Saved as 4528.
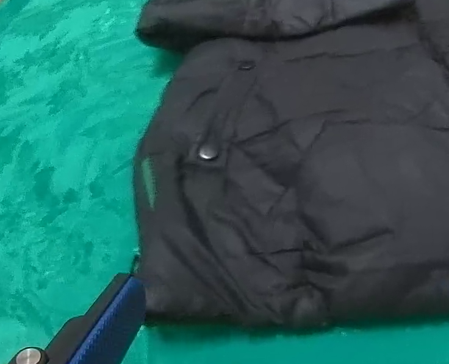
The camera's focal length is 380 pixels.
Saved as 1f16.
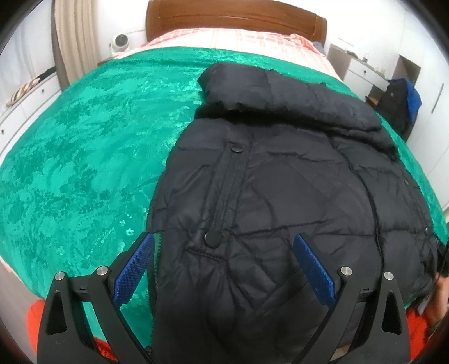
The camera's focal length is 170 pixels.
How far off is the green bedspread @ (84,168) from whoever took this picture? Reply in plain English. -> It's roughly 7.9 inches from the lens.
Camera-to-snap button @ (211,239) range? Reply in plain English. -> I'd say 5.3 inches.
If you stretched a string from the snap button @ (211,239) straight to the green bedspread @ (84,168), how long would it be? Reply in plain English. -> That's roughly 8.8 inches.
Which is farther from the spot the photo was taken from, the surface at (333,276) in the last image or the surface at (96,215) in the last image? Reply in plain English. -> The surface at (96,215) in the last image is the farther one.
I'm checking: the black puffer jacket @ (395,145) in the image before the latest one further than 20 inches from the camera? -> no
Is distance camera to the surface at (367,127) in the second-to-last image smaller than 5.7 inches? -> no
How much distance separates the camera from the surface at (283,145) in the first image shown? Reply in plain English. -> Close to 9.8 inches.
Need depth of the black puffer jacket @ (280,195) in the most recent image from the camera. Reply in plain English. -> The depth is 6.0 inches.
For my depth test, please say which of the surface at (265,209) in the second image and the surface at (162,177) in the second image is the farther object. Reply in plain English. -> The surface at (162,177) in the second image, by depth.
